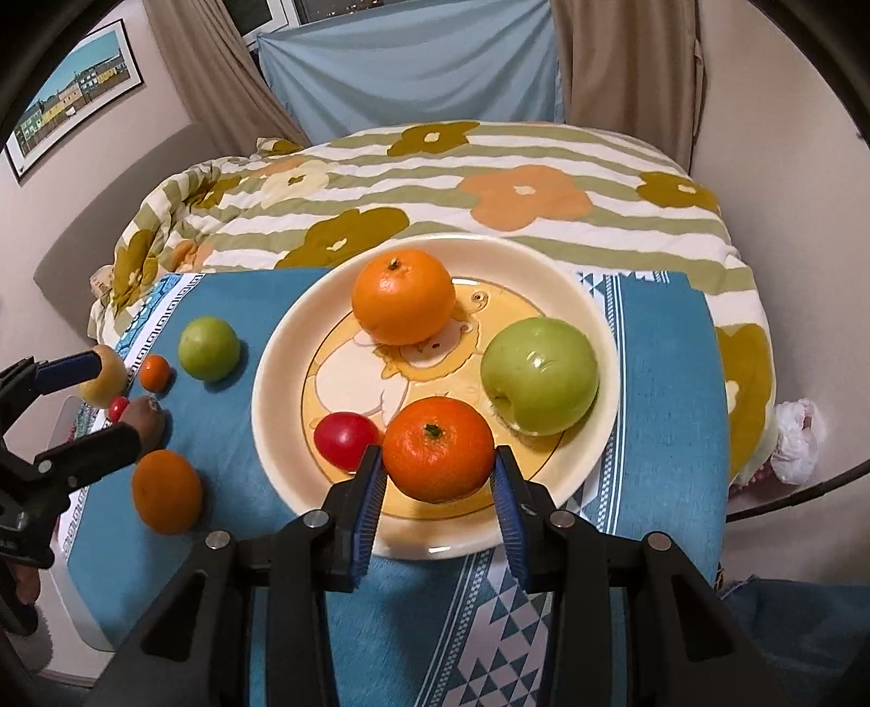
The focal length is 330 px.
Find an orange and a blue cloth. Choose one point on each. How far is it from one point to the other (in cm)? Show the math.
Orange: pixel (439, 447), depth ≈ 9.9 cm
Blue cloth: pixel (442, 632), depth ≈ 12.2 cm
Difference across the image ≈ 10.0 cm
Depth difference = 12.2 - 9.9 = 2.3 cm
Distance = √(difference across the image² + depth difference²) = √(10.0² + 2.3²) = 10.3 cm
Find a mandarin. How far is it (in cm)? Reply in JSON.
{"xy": [167, 487], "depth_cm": 14.4}
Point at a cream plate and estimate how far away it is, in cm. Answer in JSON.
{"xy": [318, 366], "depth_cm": 21.0}
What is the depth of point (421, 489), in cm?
10.0
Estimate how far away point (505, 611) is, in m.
0.123
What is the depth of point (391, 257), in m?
0.181
